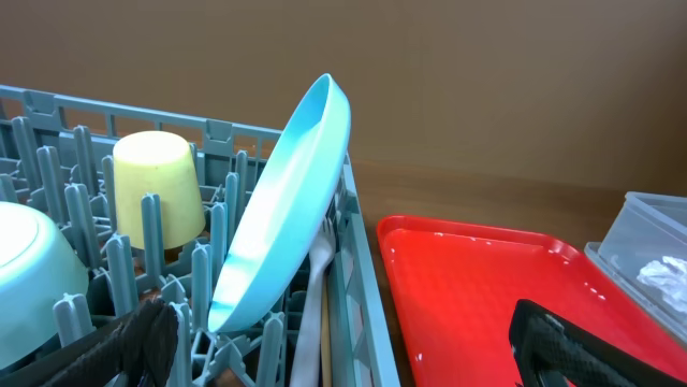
- the wooden chopstick at 325,349 along-axis offset from fingertips: 11.2 centimetres
- the wooden chopstick at 325,349 sideways correction: 1.3 centimetres to the left
- Up or down in image to aim the jaws at the wooden chopstick at 325,349: down
